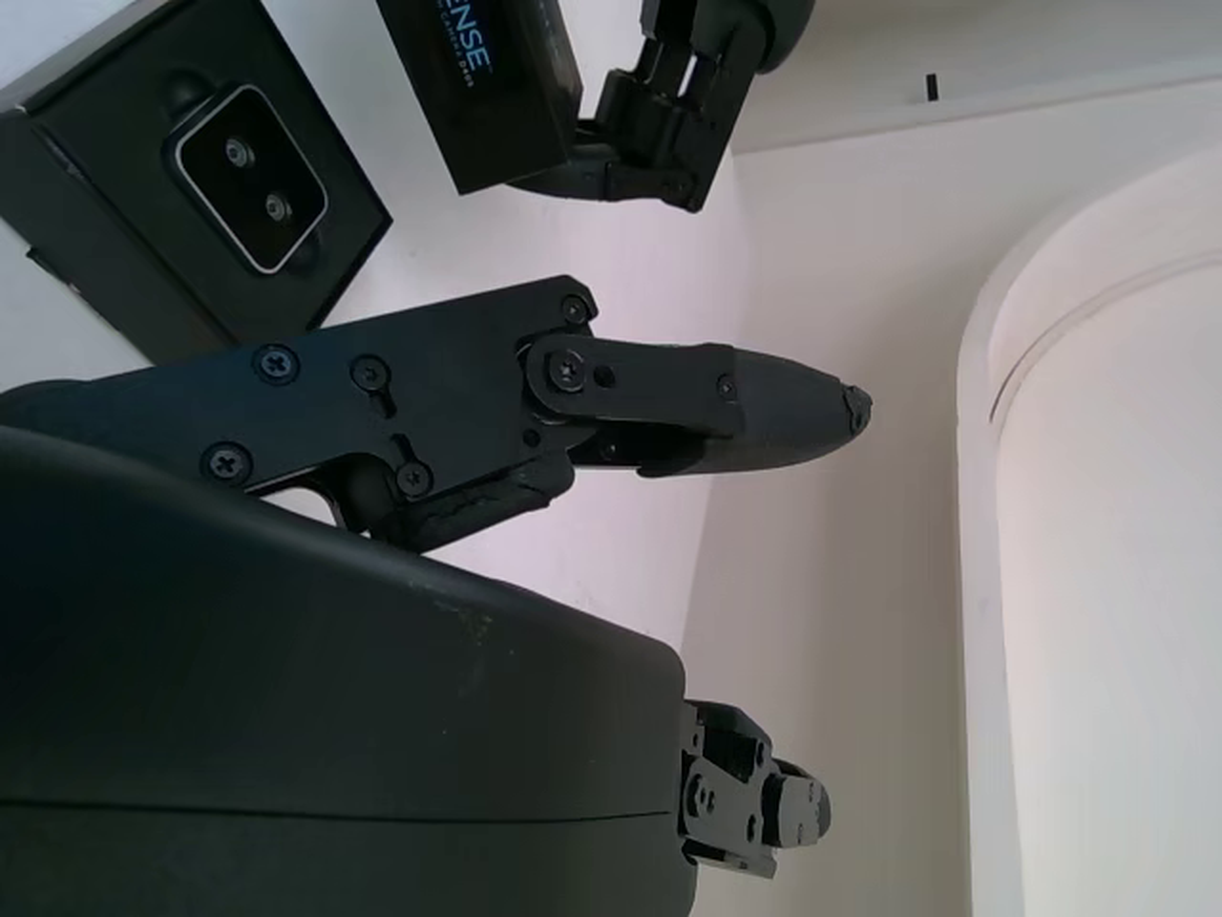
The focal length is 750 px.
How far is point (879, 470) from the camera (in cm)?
101.4
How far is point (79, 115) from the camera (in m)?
0.17
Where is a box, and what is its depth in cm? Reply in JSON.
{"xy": [184, 182], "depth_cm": 19.1}
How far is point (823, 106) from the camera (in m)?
1.41
